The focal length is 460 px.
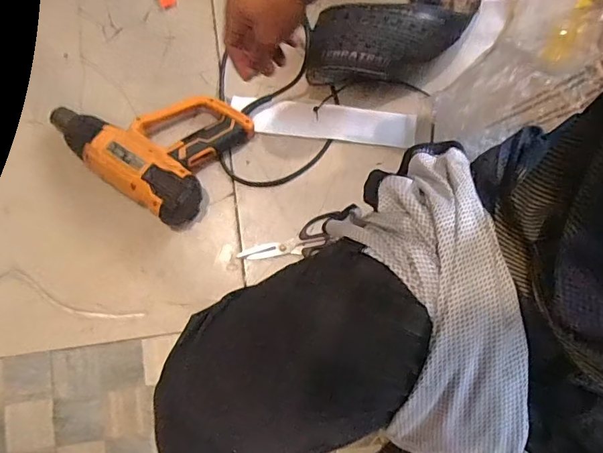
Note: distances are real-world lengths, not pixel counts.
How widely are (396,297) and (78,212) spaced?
0.545 meters

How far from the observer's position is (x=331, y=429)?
1.300 ft

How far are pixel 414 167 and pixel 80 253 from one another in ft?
1.700

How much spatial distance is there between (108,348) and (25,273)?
173 mm

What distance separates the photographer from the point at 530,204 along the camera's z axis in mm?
349

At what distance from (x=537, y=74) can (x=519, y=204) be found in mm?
370

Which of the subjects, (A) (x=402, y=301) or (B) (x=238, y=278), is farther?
(B) (x=238, y=278)

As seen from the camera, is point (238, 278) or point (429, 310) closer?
point (429, 310)

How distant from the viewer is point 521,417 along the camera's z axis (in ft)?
1.271

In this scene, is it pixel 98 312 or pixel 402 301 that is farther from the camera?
pixel 98 312

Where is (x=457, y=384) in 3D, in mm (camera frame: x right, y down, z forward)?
(131, 133, 384)

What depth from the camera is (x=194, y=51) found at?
761 mm

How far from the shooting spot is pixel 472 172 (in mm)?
436

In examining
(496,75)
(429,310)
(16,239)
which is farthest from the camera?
(16,239)

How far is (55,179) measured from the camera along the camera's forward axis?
0.714m

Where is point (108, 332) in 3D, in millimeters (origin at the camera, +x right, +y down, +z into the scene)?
(-285, 157, 677)

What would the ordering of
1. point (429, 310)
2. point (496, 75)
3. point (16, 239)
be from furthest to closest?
point (16, 239)
point (496, 75)
point (429, 310)

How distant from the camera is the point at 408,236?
1.272ft

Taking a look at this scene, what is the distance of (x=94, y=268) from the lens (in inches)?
27.40

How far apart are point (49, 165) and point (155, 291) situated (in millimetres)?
262

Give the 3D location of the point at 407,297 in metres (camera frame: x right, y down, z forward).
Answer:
(0.087, 0.059, 0.375)

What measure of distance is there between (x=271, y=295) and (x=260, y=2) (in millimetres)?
273

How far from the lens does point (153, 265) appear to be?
70.0cm
